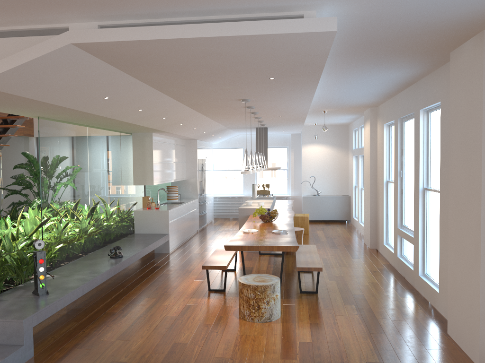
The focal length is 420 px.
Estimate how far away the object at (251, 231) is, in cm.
598.1
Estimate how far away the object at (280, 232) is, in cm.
588.6
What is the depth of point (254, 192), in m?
9.756
